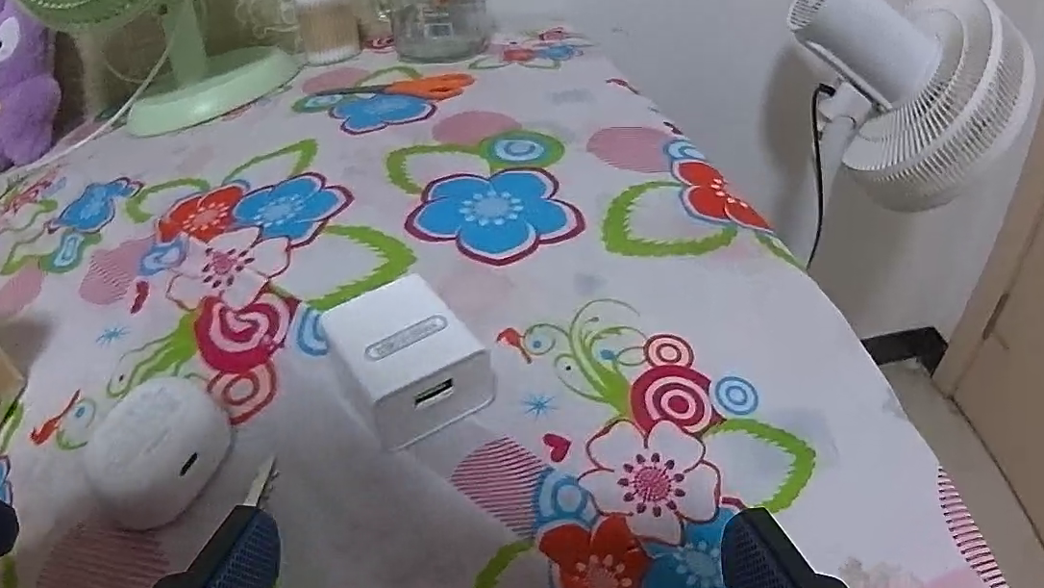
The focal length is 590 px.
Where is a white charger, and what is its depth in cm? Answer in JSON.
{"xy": [415, 371], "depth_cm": 16.6}
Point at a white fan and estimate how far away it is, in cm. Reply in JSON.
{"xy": [938, 71], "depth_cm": 42.2}
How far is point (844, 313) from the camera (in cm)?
97.1
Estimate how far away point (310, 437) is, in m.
0.181
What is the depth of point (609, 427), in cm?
17.7
